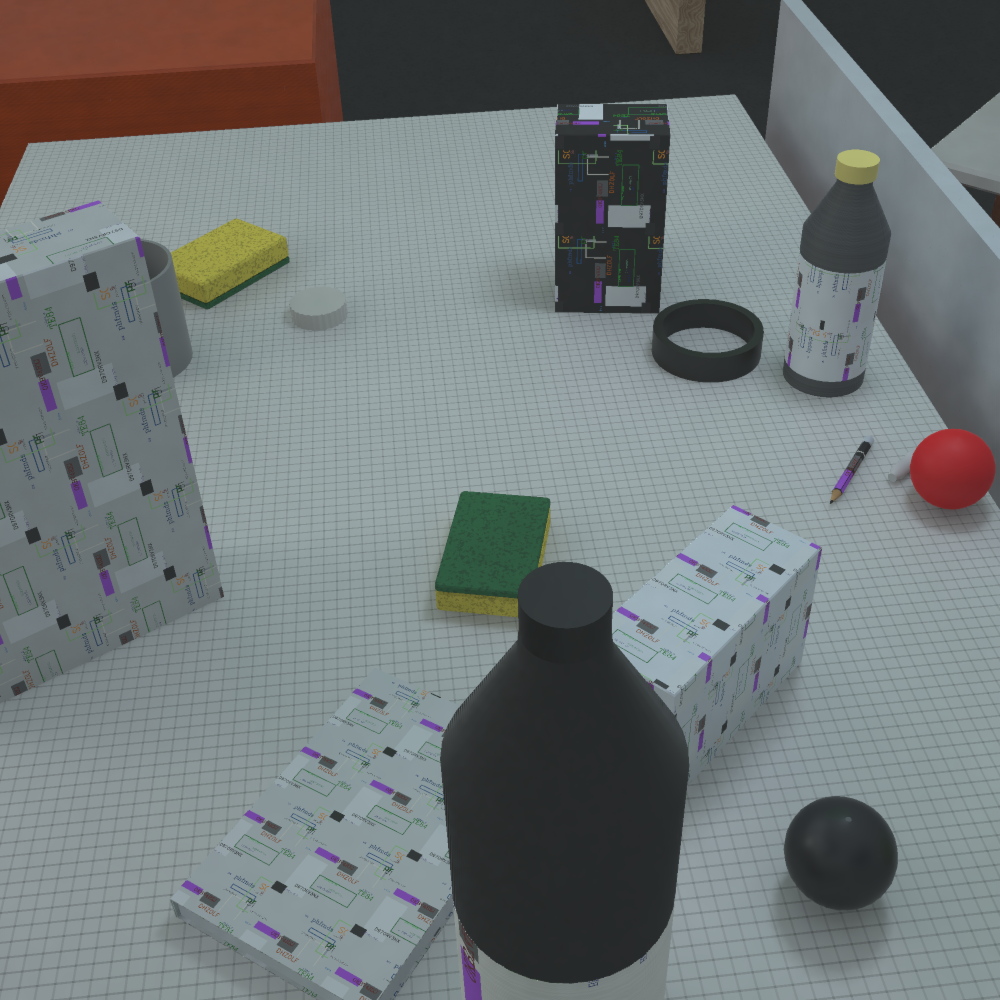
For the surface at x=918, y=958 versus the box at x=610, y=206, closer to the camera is the surface at x=918, y=958.
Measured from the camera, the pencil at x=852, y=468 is 92 cm away.
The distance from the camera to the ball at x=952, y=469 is 86 cm.
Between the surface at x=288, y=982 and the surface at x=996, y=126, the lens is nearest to the surface at x=288, y=982.
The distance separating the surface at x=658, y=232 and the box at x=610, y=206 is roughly 5 cm.
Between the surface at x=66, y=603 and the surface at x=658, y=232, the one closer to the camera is the surface at x=66, y=603.
